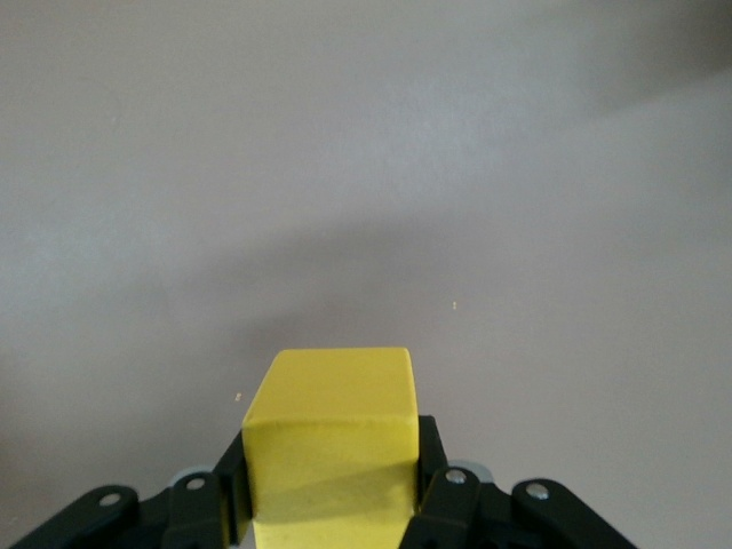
Question: what is distance of point (510,498) to the camera
In centimetres, please. Roughly is fine.
Answer: 11cm.

Question: distance camera point (36,172)
In centimetres, please. Roughly is fine.
Answer: 43cm.

Question: At what distance from the camera does point (54,121) appear, in centimetres? Roughly is fine.
Answer: 42cm.

Question: Along the viewing direction, how far away is point (404,320), in centimetres? Roughly is fine.
Answer: 45cm.

Question: What's the distance to point (50,26) from the camera position, in centimetres? Roughly is fine.
Answer: 40cm.

Question: How far does the camera sit from point (74,232), in centimetres? Roughly is fine.
Answer: 44cm.

Question: Report the depth value at point (161,288). In centimetres, please. Roughly is fine.
Answer: 45cm.

